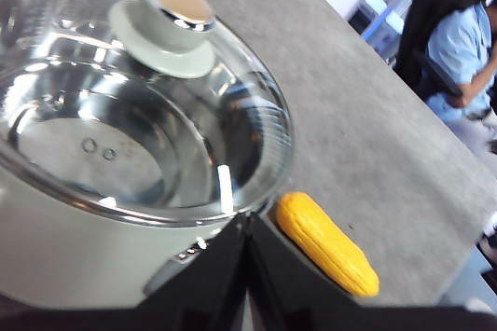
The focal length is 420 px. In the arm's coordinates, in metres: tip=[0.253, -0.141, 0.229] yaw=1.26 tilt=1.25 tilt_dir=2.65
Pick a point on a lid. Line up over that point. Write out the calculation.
Lid: pixel (107, 84)
Spot straight below the gripper: below the picture
Offset right in the picture ~ -0.058 m
Offset up in the picture ~ 0.233 m
Picture right, in the arm's axes = (cos(yaw), sin(yaw)) = (cos(1.26), sin(1.26)) = (0.306, 0.952)
Picture up, in the arm's axes = (-sin(yaw), cos(yaw)) = (-0.952, 0.306)
Move = offset right * picture right + offset up * picture up = -0.058 * (0.306, 0.952) + 0.233 * (-0.952, 0.306) = (-0.240, 0.016) m
Target = tip + move = (0.253, -0.141) + (-0.240, 0.016) = (0.013, -0.125) m
Length of the move = sqrt((-0.240)**2 + 0.016**2) = 0.241 m
Lined up before the move (within 0.02 m)? 0.241 >= 0.02, so no
